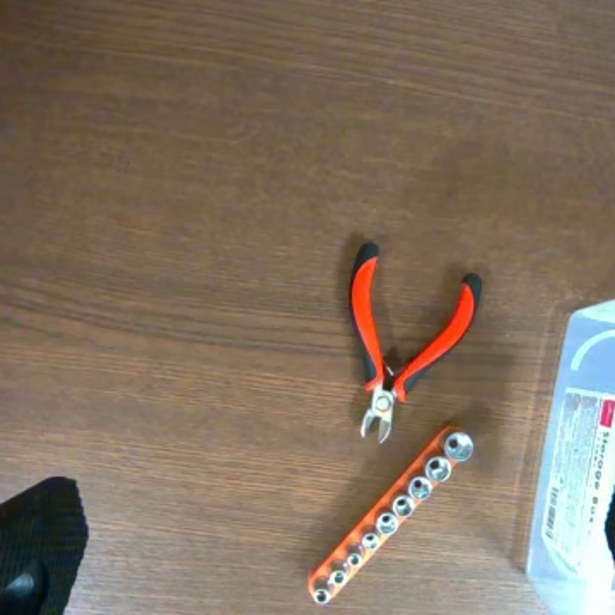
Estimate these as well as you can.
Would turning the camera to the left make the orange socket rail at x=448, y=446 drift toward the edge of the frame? Yes
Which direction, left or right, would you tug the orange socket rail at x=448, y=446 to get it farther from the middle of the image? Right
